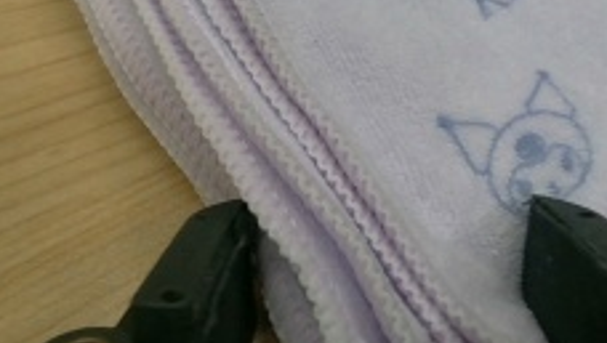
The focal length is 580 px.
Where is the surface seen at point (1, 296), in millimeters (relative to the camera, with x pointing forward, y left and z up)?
(101, 53, -22)

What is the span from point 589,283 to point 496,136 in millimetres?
31

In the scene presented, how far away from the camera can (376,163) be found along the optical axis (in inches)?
3.41

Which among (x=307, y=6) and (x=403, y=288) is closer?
(x=403, y=288)

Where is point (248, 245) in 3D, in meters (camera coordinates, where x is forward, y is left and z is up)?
(0.086, 0.008, -0.011)

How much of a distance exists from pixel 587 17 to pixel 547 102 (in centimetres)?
2.4

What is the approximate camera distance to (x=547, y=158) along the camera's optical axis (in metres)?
0.092

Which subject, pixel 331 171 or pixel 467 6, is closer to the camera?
pixel 331 171

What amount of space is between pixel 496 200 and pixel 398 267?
0.071 feet

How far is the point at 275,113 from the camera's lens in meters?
0.088

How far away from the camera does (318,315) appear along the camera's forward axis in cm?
7.7

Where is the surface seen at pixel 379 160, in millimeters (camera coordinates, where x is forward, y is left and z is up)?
(87, -12, 2)

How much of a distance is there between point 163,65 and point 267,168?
0.088ft

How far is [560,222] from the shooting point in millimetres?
78

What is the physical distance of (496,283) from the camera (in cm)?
8.3

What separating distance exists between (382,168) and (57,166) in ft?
0.221

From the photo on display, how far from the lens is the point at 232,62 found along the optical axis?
0.302 ft

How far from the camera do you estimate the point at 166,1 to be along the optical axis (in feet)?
0.318

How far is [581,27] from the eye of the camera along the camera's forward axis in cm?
10.6

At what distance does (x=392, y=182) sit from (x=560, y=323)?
0.030m

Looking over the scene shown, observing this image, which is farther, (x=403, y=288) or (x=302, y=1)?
(x=302, y=1)
